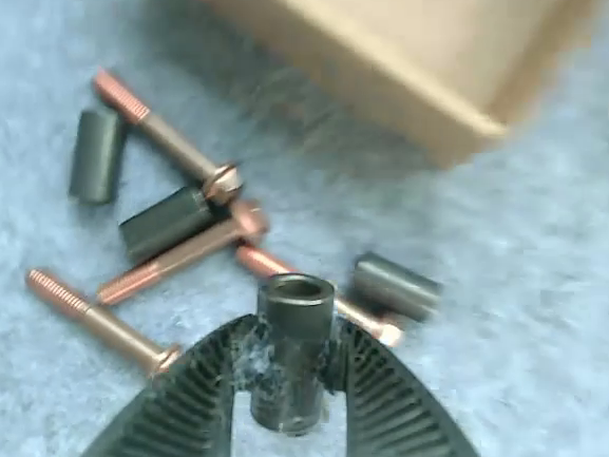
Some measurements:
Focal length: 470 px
Work out how far the point at (443,307) is from the camera's viewpoint. Answer: Seen from the camera, the point at (443,307) lies at a depth of 197 millimetres.
Estimate the distance between the camera and the point at (56,452). Answer: The camera sees the point at (56,452) at a depth of 200 millimetres.
Camera-to-point at (117,398) range? Answer: Measured from the camera, the point at (117,398) is 200 millimetres away.
Distance, the point at (46,127) to the point at (166,34)? Answer: The 3D distance between the point at (46,127) and the point at (166,34) comes to 62 millimetres.
I want to know how far the point at (56,452) is from the point at (585,336). Answer: The distance separating the point at (56,452) and the point at (585,336) is roughly 226 millimetres.
